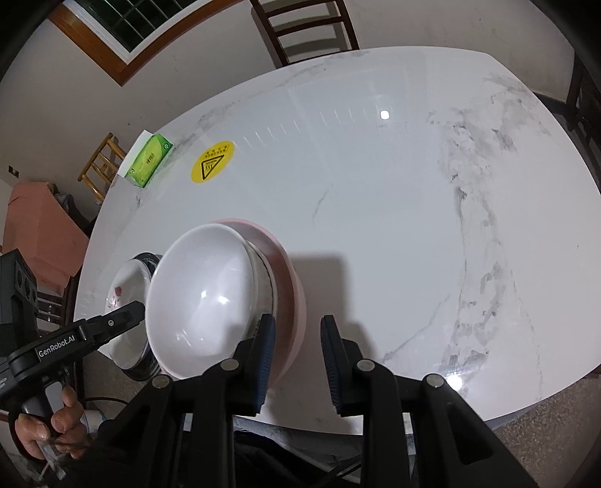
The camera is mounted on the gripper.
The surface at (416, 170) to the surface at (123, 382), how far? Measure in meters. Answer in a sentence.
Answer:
The Euclidean distance from the surface at (416, 170) to the surface at (123, 382) measures 1.815 metres.
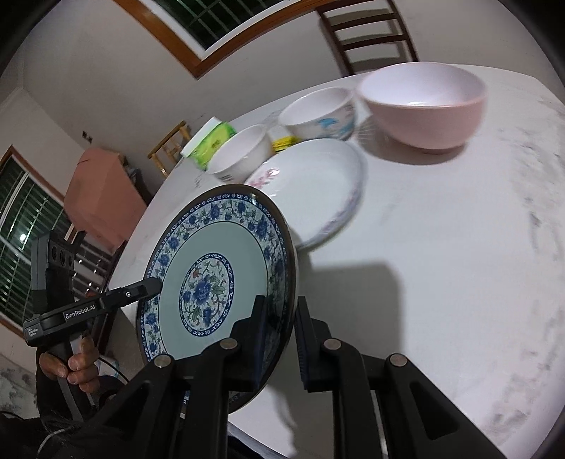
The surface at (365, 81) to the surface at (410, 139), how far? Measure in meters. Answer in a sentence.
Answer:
The Euclidean distance from the surface at (365, 81) to the surface at (410, 139) measures 0.098 metres.
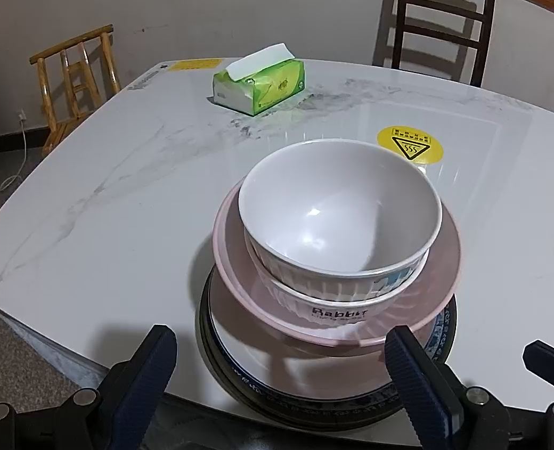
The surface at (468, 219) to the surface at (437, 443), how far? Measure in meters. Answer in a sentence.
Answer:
The Euclidean distance from the surface at (468, 219) to the surface at (437, 443) measures 0.319 metres.
